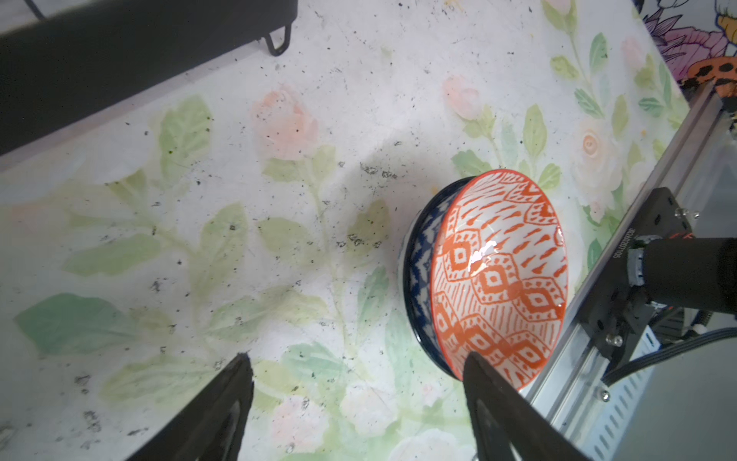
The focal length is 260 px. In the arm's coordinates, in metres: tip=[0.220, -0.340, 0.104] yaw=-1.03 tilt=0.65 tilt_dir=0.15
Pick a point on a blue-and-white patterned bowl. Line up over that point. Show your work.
Blue-and-white patterned bowl: pixel (417, 260)
Spot straight below the gripper: (319, 317)
Offset right in the picture ≈ 0.042 m
Offset up in the picture ≈ 0.037 m
Picture right, in the arm's axes = (cos(yaw), sin(yaw)) = (cos(-1.03), sin(-1.03)) = (0.515, -0.857)
Picture up, in the arm's axes = (-sin(yaw), cos(yaw)) = (0.857, 0.515)
Move = offset right × picture right + offset up × picture up = 0.042 × (0.515, -0.857) + 0.037 × (0.857, 0.515) = (0.053, -0.017) m
Goal = tip + move = (0.220, -0.340) + (0.053, -0.017) = (0.273, -0.357) m
Length of the move = √(0.053² + (-0.017)²) = 0.056 m
Already lined up (within 0.02 m)? 0.056 ≥ 0.02, so no
